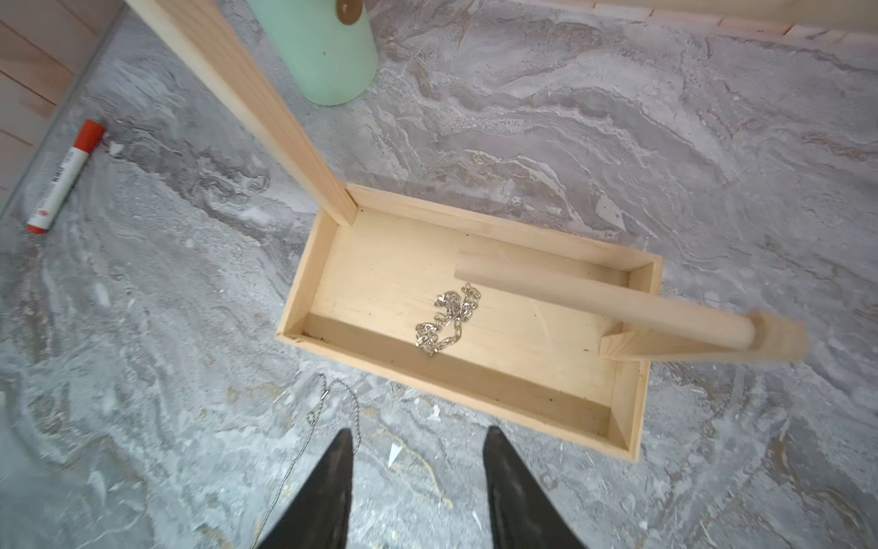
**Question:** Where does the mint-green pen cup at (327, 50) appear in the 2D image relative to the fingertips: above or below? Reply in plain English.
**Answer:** In the 2D image, the mint-green pen cup at (327, 50) is above the fingertips.

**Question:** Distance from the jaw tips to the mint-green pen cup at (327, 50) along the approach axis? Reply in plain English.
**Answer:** The forward offset of the mint-green pen cup at (327, 50) from the gripper's fingertips along the gripper's pointing direction is 12.0 in.

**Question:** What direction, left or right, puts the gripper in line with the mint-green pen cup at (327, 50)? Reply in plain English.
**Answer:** With the gripper as reference, the mint-green pen cup at (327, 50) sits to the left.

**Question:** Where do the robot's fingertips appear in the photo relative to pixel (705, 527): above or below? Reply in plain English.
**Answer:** In the photo, the robot's fingertips are above pixel (705, 527).

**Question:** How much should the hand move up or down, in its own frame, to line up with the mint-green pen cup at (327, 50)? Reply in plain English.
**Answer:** In the gripper's own frame, the vertical correction needed to align with the mint-green pen cup at (327, 50) is 5.3 in up.

